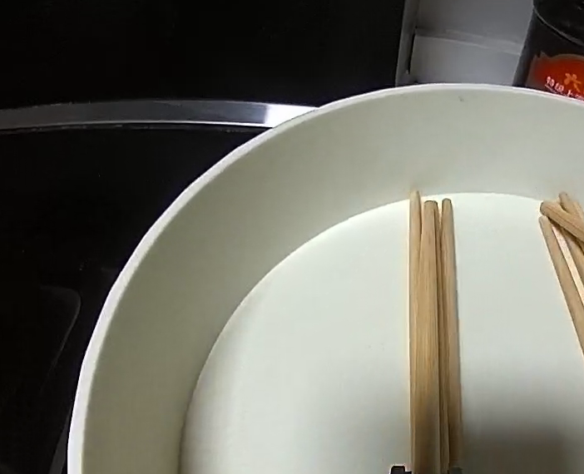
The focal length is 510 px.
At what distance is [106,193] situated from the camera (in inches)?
12.10

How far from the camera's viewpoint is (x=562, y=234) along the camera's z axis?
214 mm

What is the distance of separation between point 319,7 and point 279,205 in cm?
14.5

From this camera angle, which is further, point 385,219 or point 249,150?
point 385,219

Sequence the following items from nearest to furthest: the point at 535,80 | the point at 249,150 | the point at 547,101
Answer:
1. the point at 249,150
2. the point at 547,101
3. the point at 535,80

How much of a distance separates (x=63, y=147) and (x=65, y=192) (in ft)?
0.19

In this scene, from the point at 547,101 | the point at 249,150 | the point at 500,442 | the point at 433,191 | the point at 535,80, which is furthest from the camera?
the point at 535,80

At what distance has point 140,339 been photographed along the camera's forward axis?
14.9 cm

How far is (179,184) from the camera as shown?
0.30 m

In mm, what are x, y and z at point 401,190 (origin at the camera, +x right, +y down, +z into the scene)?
(49, -22, 230)

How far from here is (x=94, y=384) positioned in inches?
4.89

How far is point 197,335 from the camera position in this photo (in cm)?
18.2

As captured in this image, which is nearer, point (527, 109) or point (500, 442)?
point (500, 442)

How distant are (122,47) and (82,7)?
46 mm

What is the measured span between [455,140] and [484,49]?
16.4 cm

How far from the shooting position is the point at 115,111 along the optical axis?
0.36 metres

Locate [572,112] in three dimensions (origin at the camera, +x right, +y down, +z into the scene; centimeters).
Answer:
(12.1, -6.2, 20.2)

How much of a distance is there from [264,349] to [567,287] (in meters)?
0.13

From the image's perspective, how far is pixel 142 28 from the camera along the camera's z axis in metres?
0.32

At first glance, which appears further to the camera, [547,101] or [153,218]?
[153,218]

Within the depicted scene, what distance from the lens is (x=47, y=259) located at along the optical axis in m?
0.27

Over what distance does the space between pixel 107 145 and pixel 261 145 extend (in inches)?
8.07

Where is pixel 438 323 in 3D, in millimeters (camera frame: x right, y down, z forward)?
(56, 33, 187)
